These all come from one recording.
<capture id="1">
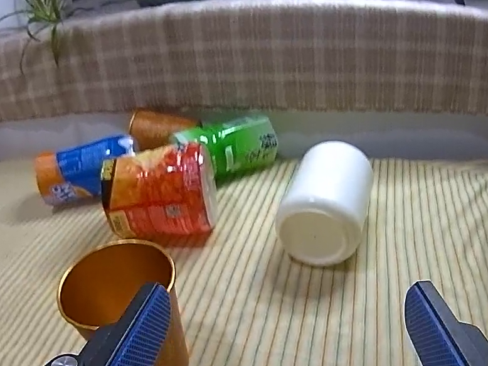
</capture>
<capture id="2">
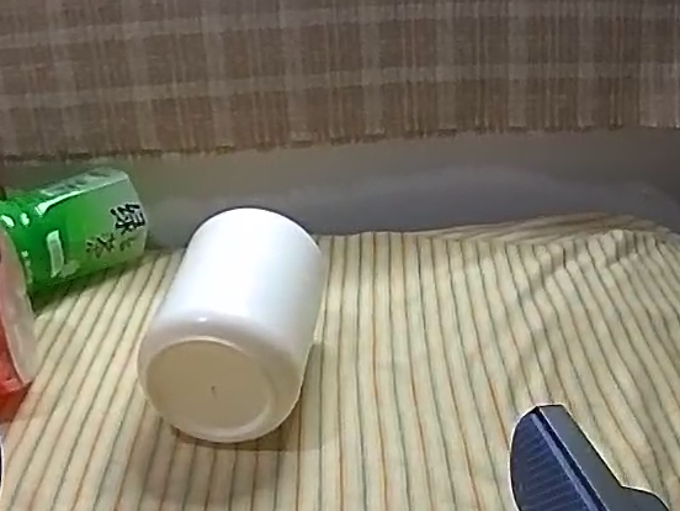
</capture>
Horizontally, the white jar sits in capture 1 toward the right.
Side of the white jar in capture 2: left.
